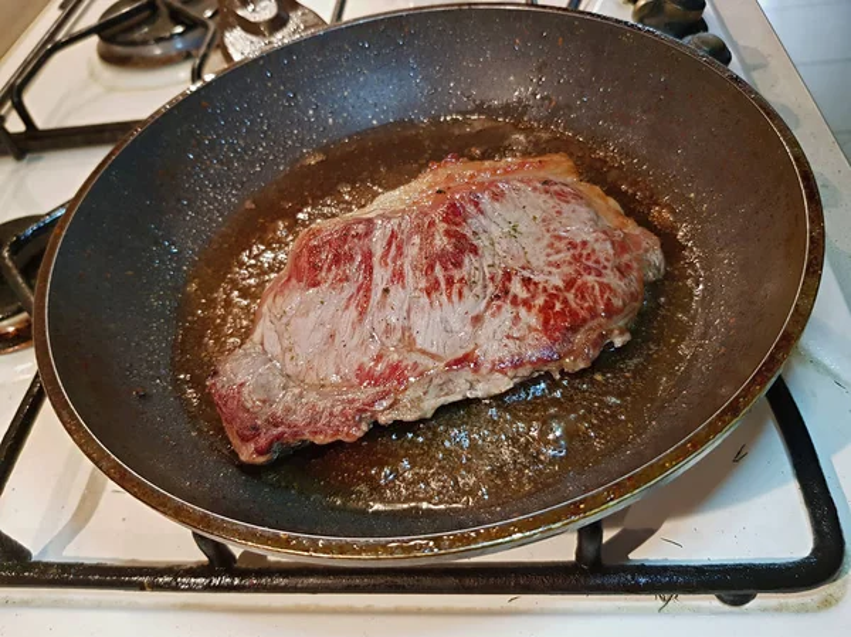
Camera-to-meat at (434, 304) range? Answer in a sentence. The z-distance from the camera to the meat at (434, 304) is 13.2in.
